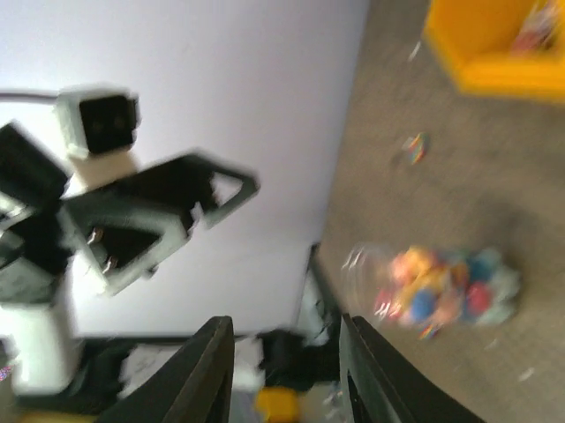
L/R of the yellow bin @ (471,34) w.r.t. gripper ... Right.
